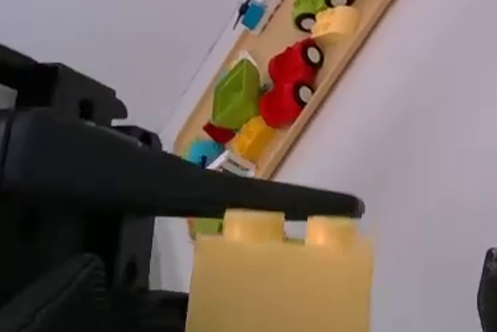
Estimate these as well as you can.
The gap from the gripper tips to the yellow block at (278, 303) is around 0.5 cm.
